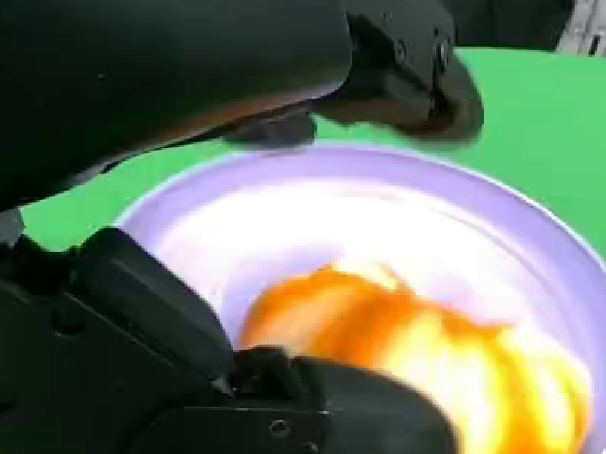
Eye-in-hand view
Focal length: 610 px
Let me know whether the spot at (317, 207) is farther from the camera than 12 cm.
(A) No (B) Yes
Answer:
B
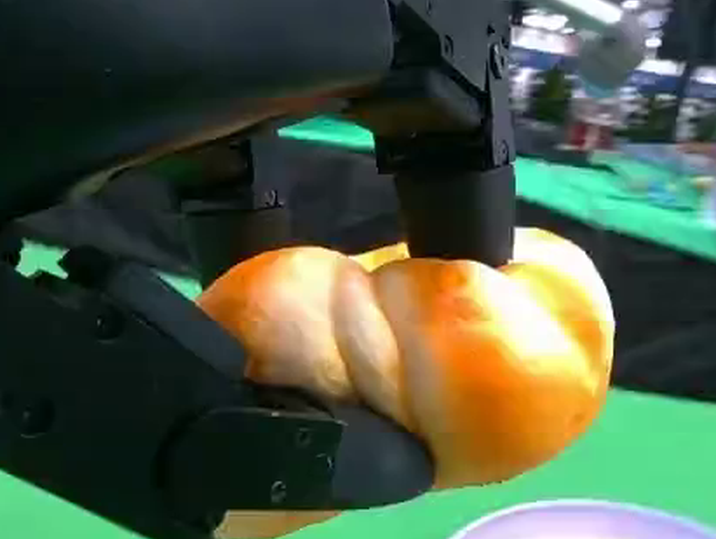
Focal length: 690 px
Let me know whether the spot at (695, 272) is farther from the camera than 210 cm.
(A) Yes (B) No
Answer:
B
